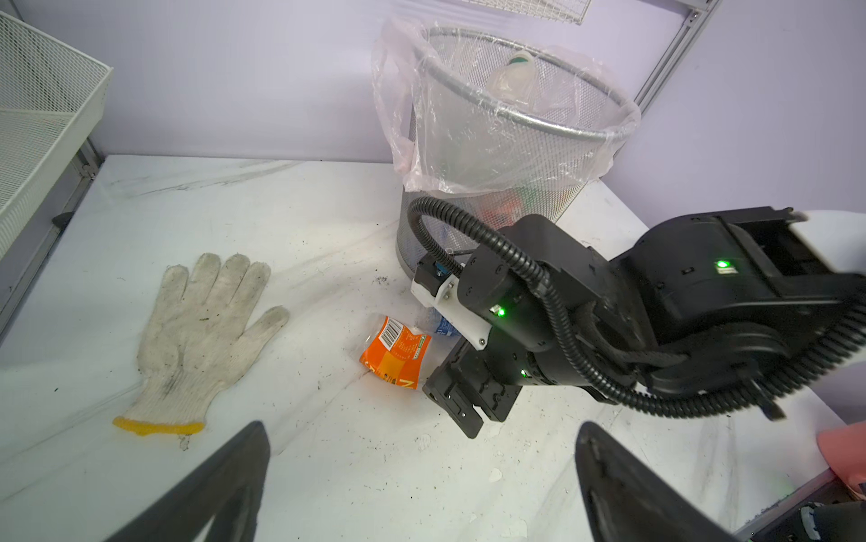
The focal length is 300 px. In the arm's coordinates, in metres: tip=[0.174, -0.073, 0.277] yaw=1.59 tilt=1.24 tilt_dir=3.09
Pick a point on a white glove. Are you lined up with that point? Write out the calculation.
White glove: pixel (196, 351)
Where the gripper would land if lowered vertically: (362, 536)
Gap right in the picture ≈ -0.204 m
Gap up in the picture ≈ 0.148 m
Picture right, in the arm's axes = (cos(yaw), sin(yaw)) = (cos(1.59), sin(1.59)) = (-0.019, 1.000)
Picture up, in the arm's axes = (-sin(yaw), cos(yaw)) = (-1.000, -0.019)
Move = gap right * picture right + gap up * picture up = -0.204 * (-0.019, 1.000) + 0.148 * (-1.000, -0.019) = (-0.144, -0.207) m
New position = tip + move = (0.174, -0.073) + (-0.144, -0.207) = (0.030, -0.280) m
Length of the move = sqrt((-0.144)^2 + (-0.207)^2) = 0.252 m
Lined up (within 0.02 m)? 0.252 >= 0.02, so no
